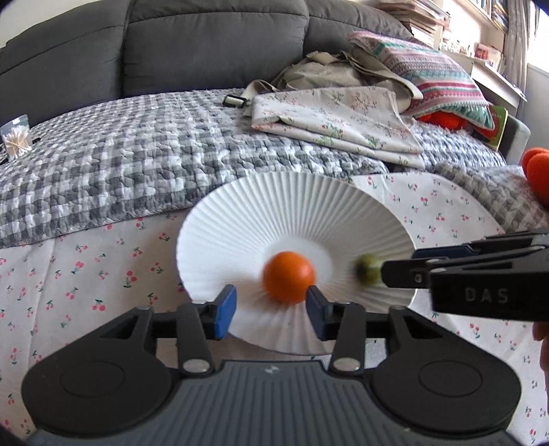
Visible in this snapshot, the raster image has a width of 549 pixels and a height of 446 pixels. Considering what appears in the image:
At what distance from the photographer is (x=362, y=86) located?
515 mm

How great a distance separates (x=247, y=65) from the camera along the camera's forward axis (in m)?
0.631

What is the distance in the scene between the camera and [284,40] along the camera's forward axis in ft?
2.078

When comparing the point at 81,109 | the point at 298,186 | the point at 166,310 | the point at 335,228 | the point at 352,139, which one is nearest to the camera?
the point at 166,310

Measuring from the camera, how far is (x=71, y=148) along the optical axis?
28.8 cm

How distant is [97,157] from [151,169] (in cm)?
9.0

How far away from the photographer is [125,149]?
11.55 inches

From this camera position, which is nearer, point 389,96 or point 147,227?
point 147,227

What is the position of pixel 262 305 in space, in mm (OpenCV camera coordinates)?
(-6, 58, 190)

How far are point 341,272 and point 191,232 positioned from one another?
0.476ft

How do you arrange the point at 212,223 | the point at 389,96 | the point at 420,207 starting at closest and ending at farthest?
1. the point at 212,223
2. the point at 420,207
3. the point at 389,96

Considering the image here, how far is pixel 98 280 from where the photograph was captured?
0.694 ft

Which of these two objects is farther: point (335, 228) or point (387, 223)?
point (335, 228)

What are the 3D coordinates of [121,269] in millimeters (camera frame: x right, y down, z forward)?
(-151, 39, 224)

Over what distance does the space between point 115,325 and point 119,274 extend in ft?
0.573

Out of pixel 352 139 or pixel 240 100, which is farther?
pixel 240 100

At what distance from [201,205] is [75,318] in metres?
0.172

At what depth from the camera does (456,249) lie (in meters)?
0.145

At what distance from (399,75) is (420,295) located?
552mm

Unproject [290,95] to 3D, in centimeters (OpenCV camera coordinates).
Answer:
(4.1, -28.6, 48.6)

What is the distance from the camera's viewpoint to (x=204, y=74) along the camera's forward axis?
618mm

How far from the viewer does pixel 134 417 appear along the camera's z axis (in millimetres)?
38

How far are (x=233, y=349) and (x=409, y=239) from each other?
187 mm
